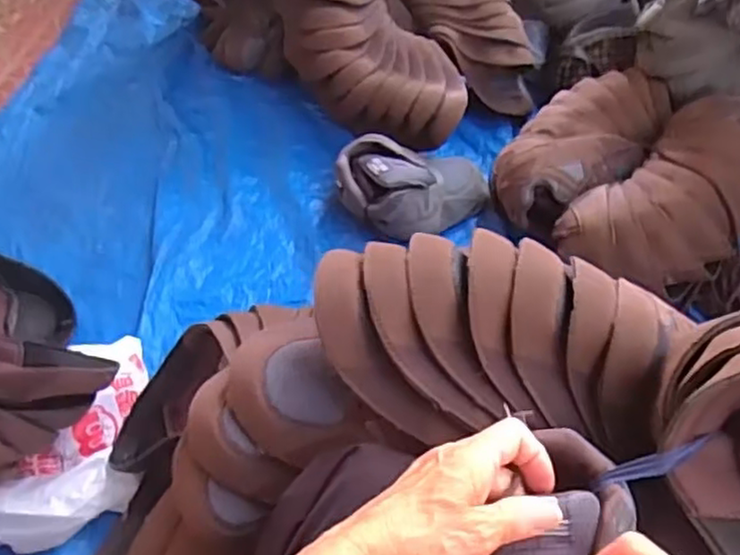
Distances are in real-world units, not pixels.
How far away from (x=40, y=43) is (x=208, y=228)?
679 mm

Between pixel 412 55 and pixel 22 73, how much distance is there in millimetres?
778

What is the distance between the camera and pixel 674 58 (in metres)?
1.02

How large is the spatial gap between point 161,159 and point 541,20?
74.2 centimetres

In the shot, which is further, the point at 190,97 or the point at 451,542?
the point at 190,97

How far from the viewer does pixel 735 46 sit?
101.0 cm

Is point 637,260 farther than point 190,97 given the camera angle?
No

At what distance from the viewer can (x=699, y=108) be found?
0.98 metres

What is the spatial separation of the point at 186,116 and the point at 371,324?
3.016 ft

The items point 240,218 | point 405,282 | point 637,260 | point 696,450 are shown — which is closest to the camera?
point 696,450

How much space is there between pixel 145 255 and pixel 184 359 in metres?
0.29

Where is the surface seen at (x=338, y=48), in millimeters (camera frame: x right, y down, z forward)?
(-50, -368, 1112)

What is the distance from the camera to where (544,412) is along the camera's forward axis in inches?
18.35

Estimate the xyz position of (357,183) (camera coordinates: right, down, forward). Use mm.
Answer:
(-19, -143, 1045)

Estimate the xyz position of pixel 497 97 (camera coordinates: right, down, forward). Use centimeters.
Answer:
(22.5, -31.7, 119.9)

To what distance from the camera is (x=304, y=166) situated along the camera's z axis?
1.19m

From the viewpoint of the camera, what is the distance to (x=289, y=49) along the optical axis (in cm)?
120.2

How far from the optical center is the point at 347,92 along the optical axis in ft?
3.72

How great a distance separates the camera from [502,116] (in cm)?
121.8

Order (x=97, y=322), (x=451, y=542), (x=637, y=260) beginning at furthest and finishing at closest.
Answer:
(x=97, y=322) → (x=637, y=260) → (x=451, y=542)

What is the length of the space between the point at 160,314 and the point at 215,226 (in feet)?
0.62

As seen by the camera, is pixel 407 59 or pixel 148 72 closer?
pixel 407 59

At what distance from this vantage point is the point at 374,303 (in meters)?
0.47
